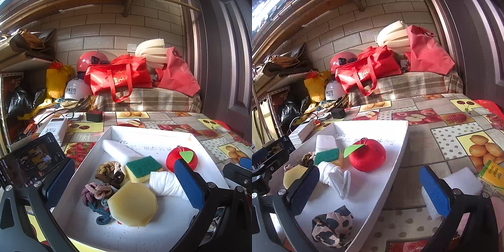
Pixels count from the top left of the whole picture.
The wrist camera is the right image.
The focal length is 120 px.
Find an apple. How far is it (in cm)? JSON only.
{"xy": [368, 158], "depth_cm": 19.4}
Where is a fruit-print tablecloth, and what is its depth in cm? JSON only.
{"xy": [445, 135], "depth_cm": 25.2}
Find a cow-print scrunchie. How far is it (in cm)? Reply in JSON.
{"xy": [332, 227], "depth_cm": 9.4}
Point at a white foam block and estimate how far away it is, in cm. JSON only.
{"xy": [460, 184], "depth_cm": 11.9}
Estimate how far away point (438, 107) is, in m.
0.398
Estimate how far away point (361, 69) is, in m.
0.654
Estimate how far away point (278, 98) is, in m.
0.889
